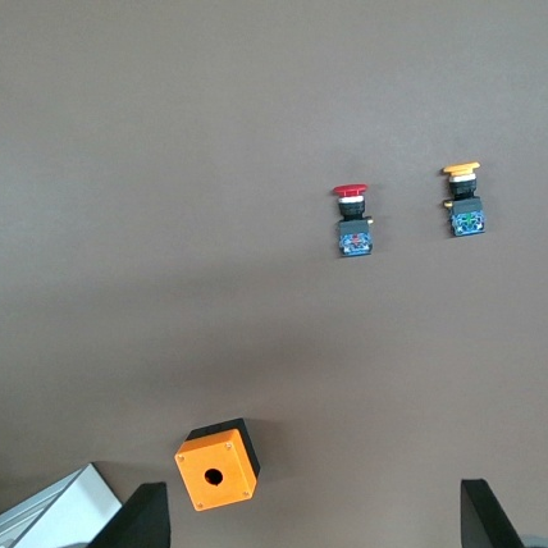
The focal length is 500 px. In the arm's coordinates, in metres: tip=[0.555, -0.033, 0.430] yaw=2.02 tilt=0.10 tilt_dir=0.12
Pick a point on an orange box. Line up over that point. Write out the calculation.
Orange box: pixel (218, 464)
Where the gripper would land: (346, 284)
Error right in the image: about -0.149 m
Error up in the image: about -0.200 m
Image right, in the arm's axes = (cos(yaw), sin(yaw)) = (cos(2.02), sin(2.02)) = (-0.434, 0.901)
Image up, in the arm's axes = (-sin(yaw), cos(yaw)) = (-0.901, -0.434)
Move = error right * image right + error up * image up = -0.149 * (-0.434, 0.901) + (-0.200) * (-0.901, -0.434) = (0.245, -0.047) m
Target = tip + move = (0.555, -0.033) + (0.245, -0.047) = (0.800, -0.080) m
Length of the move = sqrt(0.245^2 + (-0.047)^2) = 0.249 m
Already lined up (within 0.02 m)? 0.249 >= 0.02, so no
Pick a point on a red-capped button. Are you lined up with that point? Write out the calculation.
Red-capped button: pixel (354, 188)
Where the gripper would land: (346, 284)
Error right in the image: about 0.010 m
Error up in the image: about 0.110 m
Image right, in the arm's axes = (cos(yaw), sin(yaw)) = (cos(2.02), sin(2.02)) = (-0.434, 0.901)
Image up, in the arm's axes = (-sin(yaw), cos(yaw)) = (-0.901, -0.434)
Move = error right * image right + error up * image up = 0.010 * (-0.434, 0.901) + 0.110 * (-0.901, -0.434) = (-0.103, -0.039) m
Target = tip + move = (0.555, -0.033) + (-0.103, -0.039) = (0.452, -0.072) m
Length of the move = sqrt((-0.103)^2 + (-0.039)^2) = 0.110 m
Lined up (within 0.02 m)? 0.110 >= 0.02, so no
